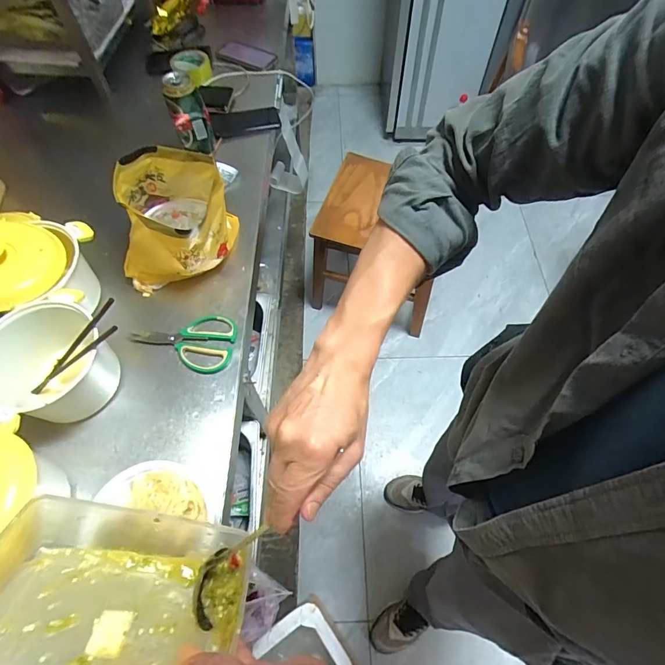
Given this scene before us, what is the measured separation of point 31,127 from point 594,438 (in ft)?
5.040

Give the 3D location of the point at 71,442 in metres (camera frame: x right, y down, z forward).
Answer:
(-0.408, 0.172, 0.644)

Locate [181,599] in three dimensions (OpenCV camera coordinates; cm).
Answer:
(-15.7, 27.8, 42.9)

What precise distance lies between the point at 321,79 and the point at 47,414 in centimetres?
250.8

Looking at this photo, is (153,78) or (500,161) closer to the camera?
(500,161)

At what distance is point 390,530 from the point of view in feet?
4.158

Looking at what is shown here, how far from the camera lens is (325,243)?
1.296 metres

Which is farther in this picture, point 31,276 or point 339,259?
point 339,259

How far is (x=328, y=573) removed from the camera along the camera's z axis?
1.222 m

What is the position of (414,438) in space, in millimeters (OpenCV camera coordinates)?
(284, 364, 1419)

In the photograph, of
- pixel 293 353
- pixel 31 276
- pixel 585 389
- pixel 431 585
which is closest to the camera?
pixel 585 389

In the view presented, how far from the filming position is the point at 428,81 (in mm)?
1706

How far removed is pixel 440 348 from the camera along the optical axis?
1.584 meters

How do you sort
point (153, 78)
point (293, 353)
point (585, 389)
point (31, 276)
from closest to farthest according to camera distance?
point (585, 389), point (31, 276), point (153, 78), point (293, 353)

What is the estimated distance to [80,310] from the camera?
24.91 inches

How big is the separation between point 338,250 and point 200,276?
0.582 meters

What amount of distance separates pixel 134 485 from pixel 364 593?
91.1 centimetres

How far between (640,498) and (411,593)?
3.272ft

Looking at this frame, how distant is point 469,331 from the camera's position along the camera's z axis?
164.4cm

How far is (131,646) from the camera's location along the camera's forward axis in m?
0.383

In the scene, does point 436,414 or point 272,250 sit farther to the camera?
point 436,414

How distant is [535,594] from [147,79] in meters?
1.426

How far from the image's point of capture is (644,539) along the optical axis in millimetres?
232
